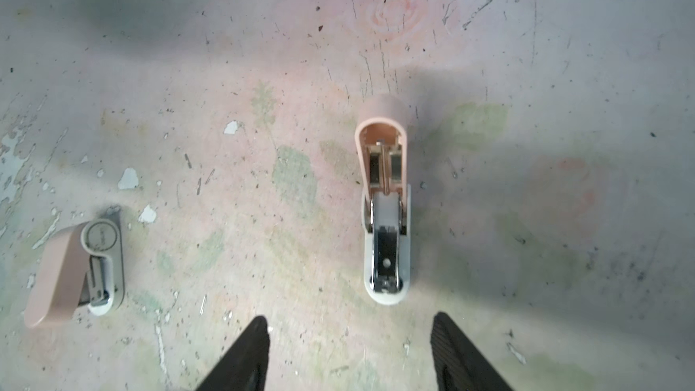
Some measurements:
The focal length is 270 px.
Operator: Where does the open stapler near <386, 240> sit laterally compared with the fingertips, in cm? Answer in JSON. Count right as positive.
Robot: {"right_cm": 2.4}
Operator: How deep is the open stapler near <386, 240> relative to the fingertips, in the gripper's pointing direction, in cm? Answer in JSON.
Robot: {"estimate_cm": 5.8}
